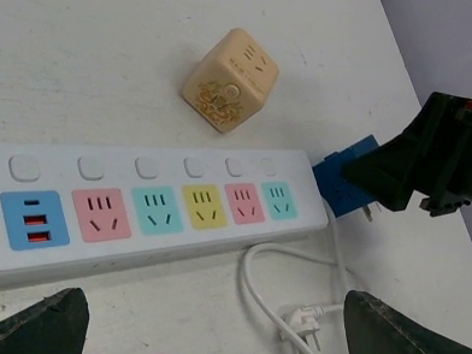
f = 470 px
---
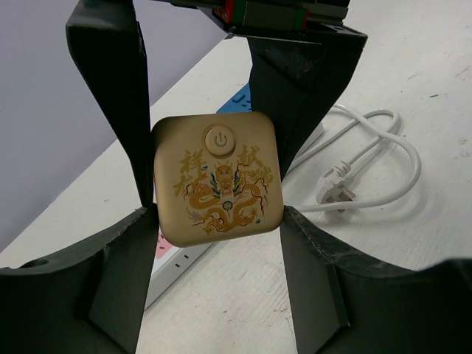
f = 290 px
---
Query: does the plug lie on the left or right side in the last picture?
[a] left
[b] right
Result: [b] right
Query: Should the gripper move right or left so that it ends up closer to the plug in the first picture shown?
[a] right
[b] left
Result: [a] right
